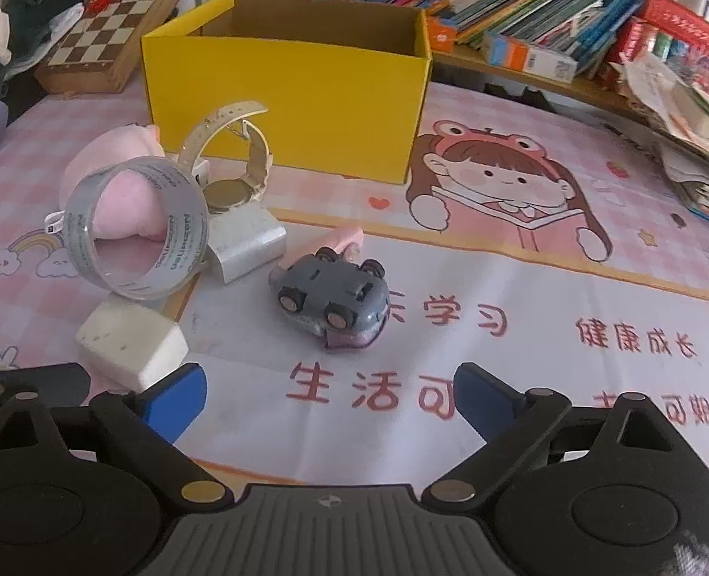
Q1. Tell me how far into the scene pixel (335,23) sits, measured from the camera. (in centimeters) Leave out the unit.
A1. 43.5

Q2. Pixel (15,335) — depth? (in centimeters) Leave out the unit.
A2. 21.8

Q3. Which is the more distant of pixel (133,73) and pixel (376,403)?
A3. pixel (133,73)

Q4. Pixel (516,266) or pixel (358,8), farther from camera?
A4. pixel (358,8)

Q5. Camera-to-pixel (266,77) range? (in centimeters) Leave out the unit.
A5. 29.7

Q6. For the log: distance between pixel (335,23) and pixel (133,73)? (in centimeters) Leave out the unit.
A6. 29.6

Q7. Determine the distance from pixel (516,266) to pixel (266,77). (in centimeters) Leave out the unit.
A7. 24.5

